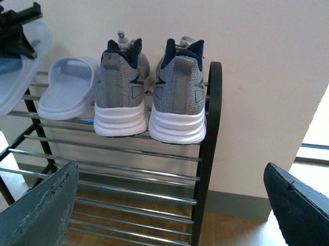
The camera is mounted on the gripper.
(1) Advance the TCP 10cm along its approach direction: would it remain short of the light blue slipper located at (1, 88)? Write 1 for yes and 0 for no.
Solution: 1
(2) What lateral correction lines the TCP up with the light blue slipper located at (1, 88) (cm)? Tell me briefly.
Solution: Close to 27.2cm left.
